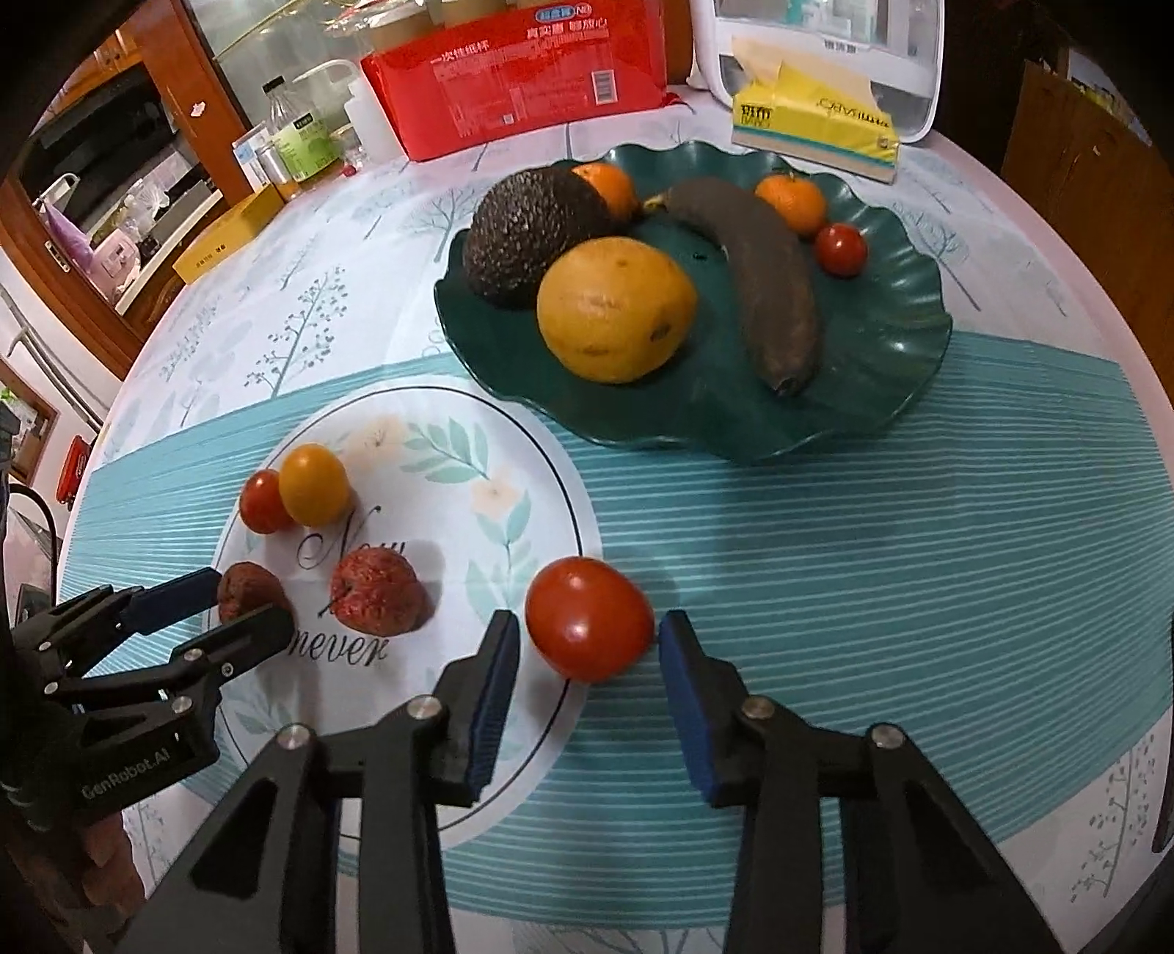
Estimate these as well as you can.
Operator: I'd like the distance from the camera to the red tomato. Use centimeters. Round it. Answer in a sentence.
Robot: The z-distance from the camera to the red tomato is 11 cm.
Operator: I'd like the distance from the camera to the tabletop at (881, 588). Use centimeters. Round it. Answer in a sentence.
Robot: The z-distance from the camera to the tabletop is 12 cm.
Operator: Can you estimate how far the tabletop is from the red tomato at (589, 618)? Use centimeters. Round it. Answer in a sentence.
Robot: In the real scene, the red tomato and the tabletop are separated by 10 cm, point to point.
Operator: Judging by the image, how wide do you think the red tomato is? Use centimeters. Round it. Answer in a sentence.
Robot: The real-world width of the red tomato is close to 4 cm.
